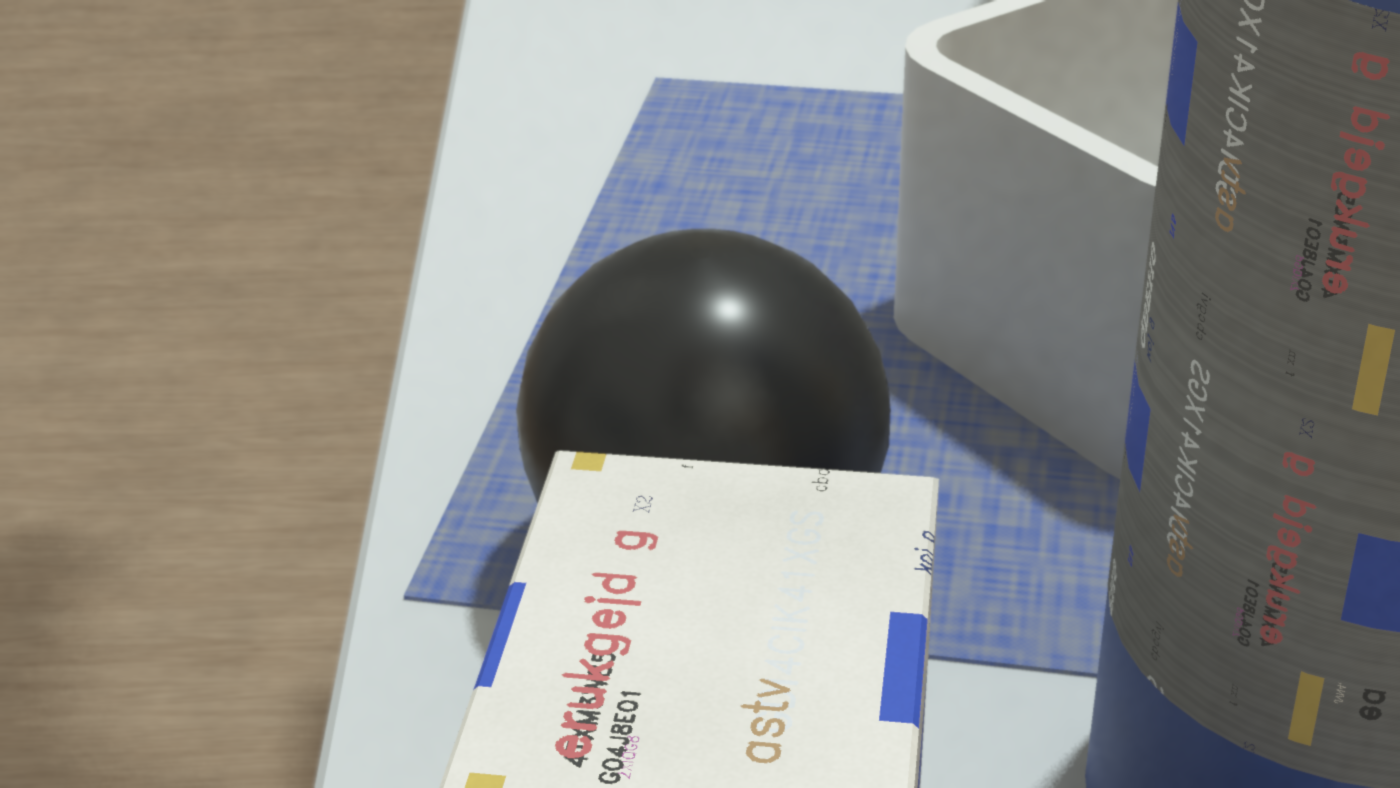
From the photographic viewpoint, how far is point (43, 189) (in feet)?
6.270

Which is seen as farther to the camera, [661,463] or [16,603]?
[16,603]

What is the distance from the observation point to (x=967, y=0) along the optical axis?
605 mm

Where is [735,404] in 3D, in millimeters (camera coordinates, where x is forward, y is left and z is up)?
(333, -6, -2)

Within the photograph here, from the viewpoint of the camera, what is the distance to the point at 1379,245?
0.236 m

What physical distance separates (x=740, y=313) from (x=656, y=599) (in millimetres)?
74

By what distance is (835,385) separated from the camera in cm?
34.2

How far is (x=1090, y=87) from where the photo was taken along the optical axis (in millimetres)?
460

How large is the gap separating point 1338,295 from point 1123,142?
23.9 centimetres

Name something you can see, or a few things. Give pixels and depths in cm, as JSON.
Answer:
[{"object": "ball", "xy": [705, 362], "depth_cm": 33.4}]

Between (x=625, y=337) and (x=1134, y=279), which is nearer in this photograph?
(x=625, y=337)

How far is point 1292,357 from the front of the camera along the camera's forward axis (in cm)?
25.1

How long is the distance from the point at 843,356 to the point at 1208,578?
0.287 feet

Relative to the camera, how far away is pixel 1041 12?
43.9 centimetres

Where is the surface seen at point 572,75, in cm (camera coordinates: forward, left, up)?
(56.6, 3.5, 8.8)

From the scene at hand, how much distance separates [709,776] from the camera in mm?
250

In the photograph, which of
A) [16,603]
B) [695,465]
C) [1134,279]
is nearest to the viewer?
[695,465]
